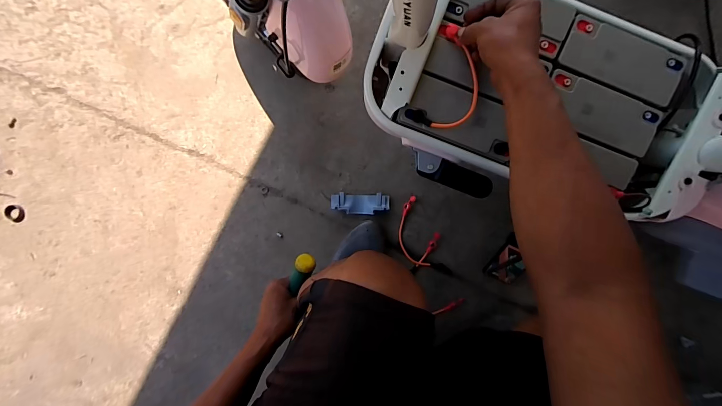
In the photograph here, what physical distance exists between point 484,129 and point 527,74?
12.6 centimetres

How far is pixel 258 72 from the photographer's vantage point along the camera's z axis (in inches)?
27.93

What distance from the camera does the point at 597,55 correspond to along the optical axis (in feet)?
1.468

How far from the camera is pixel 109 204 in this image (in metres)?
0.704

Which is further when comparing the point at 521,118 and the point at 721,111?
the point at 721,111

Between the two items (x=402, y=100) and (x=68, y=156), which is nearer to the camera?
(x=402, y=100)

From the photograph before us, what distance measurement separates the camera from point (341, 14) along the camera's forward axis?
1.496 feet

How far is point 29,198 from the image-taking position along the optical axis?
0.693m

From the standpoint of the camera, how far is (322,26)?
46.2cm

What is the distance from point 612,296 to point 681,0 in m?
0.852

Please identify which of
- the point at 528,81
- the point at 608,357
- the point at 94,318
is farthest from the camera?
the point at 94,318

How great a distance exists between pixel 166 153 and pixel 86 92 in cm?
20.9

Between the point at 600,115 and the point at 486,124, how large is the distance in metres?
0.159

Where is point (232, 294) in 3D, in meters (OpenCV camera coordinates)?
(-0.286, 0.203, 0.717)

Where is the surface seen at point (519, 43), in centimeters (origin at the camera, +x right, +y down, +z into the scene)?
(17.2, -17.3, 35.0)

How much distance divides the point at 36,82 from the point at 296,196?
0.600 metres

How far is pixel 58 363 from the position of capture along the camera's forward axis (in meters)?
0.692

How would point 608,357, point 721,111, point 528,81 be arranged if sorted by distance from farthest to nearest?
point 721,111, point 528,81, point 608,357

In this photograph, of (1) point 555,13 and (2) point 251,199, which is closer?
(1) point 555,13

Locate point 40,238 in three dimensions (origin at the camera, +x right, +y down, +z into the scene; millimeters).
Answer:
(-691, 76, 695)

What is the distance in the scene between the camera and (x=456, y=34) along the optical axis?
0.432 m

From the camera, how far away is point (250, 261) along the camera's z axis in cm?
71.8

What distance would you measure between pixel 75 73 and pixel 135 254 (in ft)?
1.338
